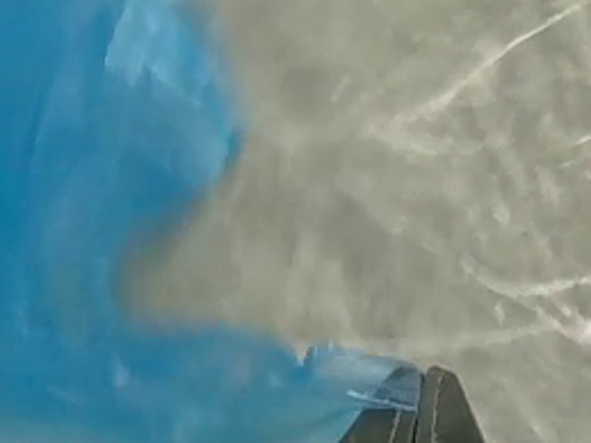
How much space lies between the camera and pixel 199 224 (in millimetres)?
401

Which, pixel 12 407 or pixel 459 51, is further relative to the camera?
pixel 459 51

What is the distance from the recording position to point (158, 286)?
0.388 meters

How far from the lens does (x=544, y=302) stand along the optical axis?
43.8cm

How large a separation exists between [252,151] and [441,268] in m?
0.104

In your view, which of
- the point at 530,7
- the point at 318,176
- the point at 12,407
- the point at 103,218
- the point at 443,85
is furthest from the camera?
the point at 530,7

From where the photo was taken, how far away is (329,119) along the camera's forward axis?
17.05 inches

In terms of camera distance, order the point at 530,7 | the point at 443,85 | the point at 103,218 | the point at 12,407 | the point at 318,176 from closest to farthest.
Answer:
the point at 12,407
the point at 103,218
the point at 318,176
the point at 443,85
the point at 530,7

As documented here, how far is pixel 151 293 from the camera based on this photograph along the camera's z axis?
385 mm

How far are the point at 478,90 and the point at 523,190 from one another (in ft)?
0.188

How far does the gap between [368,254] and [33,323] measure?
0.482 ft

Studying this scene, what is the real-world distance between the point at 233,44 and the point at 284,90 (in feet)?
0.100

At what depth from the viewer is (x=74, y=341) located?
0.364 metres

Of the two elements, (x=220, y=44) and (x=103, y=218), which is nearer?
(x=103, y=218)

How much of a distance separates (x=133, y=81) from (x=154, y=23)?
30 mm

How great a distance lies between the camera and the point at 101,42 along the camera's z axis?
39.8 centimetres

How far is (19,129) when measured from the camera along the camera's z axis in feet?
1.230

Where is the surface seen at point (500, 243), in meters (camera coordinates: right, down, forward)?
(0.103, 0.011, 0.441)

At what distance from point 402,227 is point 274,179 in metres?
0.064

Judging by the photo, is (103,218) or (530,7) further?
(530,7)

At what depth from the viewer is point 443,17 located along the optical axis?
18.43 inches

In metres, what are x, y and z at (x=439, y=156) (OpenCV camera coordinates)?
(0.072, -0.032, 0.445)

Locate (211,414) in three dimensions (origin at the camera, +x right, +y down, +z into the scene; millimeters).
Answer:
(-33, 78, 370)
